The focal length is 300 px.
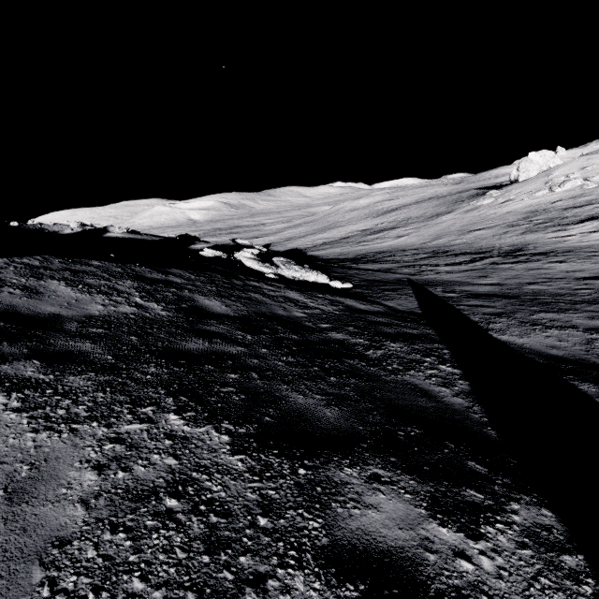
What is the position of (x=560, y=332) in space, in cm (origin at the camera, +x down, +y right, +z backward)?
(78, 615, -707)

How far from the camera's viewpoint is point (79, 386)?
310cm

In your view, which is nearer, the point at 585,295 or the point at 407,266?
the point at 585,295

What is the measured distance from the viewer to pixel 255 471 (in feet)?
7.94

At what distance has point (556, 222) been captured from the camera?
22.5 metres

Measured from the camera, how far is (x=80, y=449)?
2379 mm

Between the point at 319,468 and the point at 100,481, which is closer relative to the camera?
the point at 100,481

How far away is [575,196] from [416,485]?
119 feet

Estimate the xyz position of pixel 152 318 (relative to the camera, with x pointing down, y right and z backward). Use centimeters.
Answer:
(35, -270, -548)

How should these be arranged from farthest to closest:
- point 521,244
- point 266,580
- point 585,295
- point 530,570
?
point 521,244 → point 585,295 → point 530,570 → point 266,580

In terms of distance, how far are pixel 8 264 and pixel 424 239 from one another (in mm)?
29686

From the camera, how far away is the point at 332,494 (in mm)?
2316

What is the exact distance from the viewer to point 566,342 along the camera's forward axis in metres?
6.58

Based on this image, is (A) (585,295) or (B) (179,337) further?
(A) (585,295)

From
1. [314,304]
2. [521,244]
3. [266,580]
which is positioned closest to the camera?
[266,580]

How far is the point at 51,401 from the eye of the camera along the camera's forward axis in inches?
112

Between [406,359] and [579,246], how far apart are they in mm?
18612

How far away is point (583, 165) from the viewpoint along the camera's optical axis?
32.1 m

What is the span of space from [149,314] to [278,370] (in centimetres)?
297

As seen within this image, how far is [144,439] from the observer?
257 centimetres

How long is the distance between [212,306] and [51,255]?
15.1 feet

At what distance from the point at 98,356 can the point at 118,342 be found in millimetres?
510

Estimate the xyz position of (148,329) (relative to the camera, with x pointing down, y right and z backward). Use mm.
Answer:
(500, -2484, -4922)
